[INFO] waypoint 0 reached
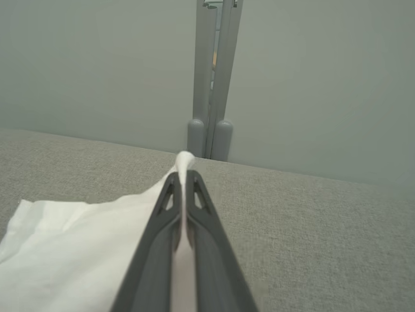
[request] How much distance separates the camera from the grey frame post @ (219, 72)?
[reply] approx. 498 millimetres
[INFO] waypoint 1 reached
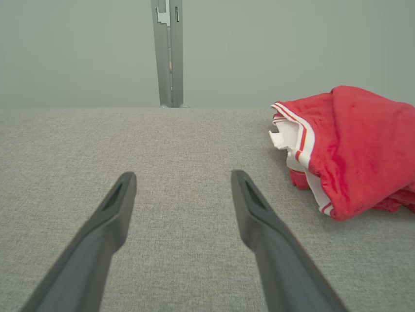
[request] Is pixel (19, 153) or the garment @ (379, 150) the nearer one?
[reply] the garment @ (379, 150)
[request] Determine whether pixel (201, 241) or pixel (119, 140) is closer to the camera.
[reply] pixel (201, 241)
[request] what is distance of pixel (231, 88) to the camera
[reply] approx. 741 millimetres
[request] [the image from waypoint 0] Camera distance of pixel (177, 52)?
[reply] approx. 475 millimetres
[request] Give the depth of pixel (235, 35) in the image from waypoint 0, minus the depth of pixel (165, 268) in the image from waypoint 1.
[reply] 273 millimetres
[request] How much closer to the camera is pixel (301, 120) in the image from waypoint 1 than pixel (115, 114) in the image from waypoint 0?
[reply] 282 millimetres
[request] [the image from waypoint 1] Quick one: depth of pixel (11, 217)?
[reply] approx. 204 millimetres
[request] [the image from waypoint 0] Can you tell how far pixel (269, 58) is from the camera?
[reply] approx. 474 millimetres
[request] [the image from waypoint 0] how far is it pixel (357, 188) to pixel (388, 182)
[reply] approx. 425 millimetres
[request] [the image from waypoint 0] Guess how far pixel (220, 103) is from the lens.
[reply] approx. 543 millimetres
